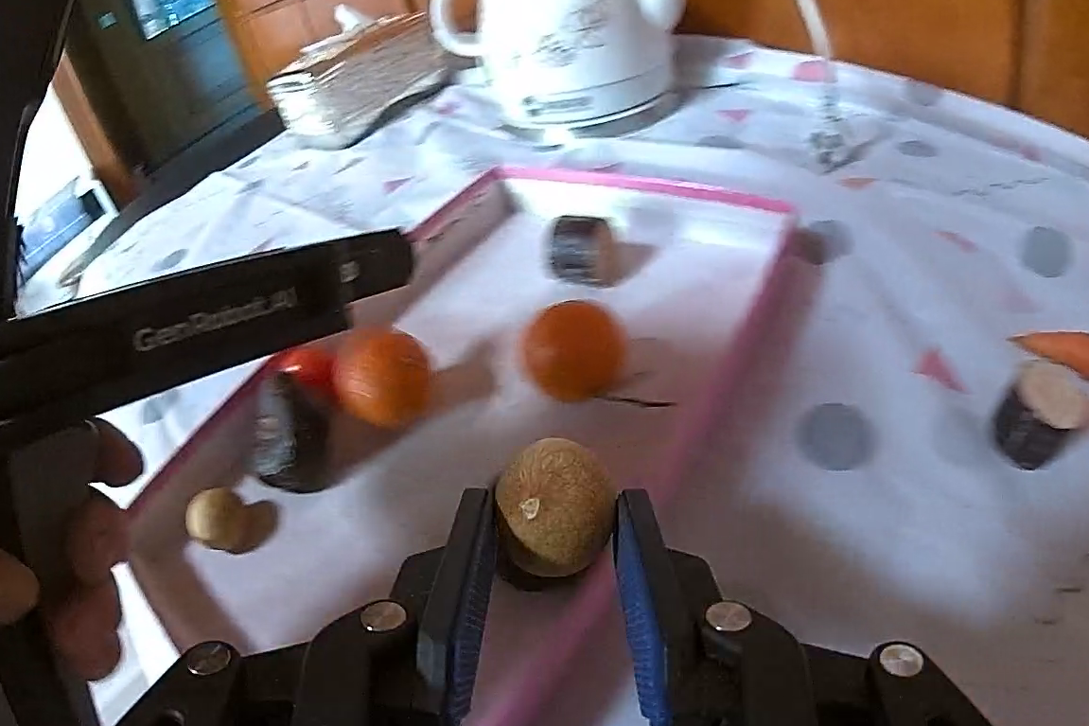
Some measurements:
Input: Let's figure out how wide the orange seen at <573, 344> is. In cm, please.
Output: 4 cm
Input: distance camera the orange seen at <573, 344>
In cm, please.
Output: 21 cm
